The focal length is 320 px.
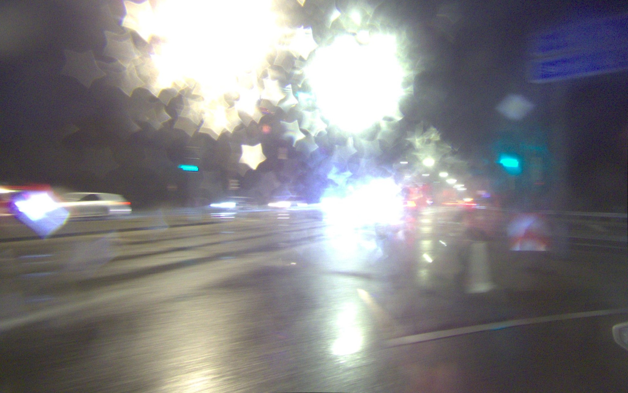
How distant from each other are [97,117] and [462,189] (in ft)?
149

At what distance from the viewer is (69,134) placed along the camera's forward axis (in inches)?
1432

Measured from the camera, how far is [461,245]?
10392 millimetres

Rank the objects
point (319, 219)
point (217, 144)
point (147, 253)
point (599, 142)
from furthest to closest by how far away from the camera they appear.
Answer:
point (217, 144)
point (319, 219)
point (599, 142)
point (147, 253)

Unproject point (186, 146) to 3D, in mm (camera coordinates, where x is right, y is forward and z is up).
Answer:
(-6140, 15227, 2376)

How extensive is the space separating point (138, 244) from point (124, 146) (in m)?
36.5

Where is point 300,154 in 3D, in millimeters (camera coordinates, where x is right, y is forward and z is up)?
(-3516, 69838, 9176)

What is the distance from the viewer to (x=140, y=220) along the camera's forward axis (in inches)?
514

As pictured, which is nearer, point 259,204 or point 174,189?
point 174,189

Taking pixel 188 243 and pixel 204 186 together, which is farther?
pixel 204 186

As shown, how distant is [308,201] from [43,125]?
40363mm

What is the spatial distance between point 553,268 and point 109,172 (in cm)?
3961

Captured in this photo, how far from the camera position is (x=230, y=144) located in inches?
2115

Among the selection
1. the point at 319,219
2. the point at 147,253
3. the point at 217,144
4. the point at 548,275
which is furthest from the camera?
the point at 217,144

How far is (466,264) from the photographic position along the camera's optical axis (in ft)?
23.9

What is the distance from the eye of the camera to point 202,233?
34.9ft

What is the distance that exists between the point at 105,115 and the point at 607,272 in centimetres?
4241

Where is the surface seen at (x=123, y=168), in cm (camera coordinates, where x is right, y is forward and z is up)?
(-2218, 3710, 337)

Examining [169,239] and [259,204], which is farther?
[259,204]

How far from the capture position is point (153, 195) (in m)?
38.2

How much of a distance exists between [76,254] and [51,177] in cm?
3514

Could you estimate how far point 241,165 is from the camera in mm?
50898

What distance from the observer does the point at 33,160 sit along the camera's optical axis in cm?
2725
